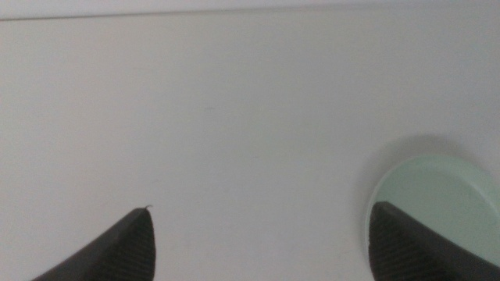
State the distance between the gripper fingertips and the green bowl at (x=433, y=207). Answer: 36.7 cm in a straight line.
